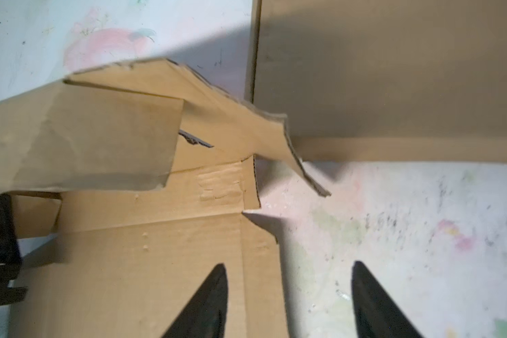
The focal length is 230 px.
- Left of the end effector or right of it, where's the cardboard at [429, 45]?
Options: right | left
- right
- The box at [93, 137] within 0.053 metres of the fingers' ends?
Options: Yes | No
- No
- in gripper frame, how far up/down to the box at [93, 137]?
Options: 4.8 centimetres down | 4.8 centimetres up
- 4.8 centimetres up
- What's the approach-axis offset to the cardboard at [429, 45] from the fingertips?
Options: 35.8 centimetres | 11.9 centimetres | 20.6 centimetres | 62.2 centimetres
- 11.9 centimetres
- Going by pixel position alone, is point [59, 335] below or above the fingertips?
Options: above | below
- below
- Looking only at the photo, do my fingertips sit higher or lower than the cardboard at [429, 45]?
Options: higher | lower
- lower
